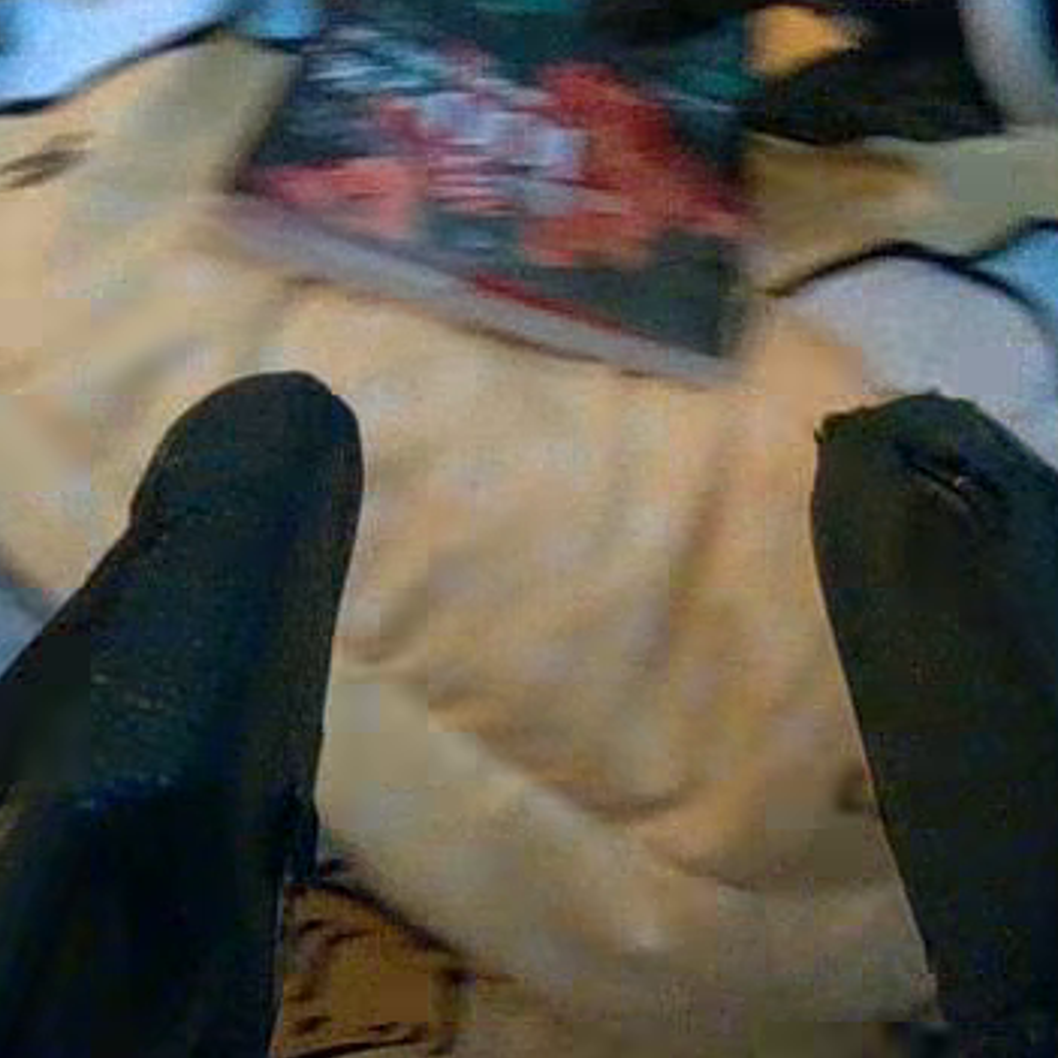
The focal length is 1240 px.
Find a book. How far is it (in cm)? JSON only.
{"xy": [519, 173], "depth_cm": 33.3}
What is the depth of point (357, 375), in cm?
28.9
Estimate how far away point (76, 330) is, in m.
0.281
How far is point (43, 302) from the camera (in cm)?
28.2
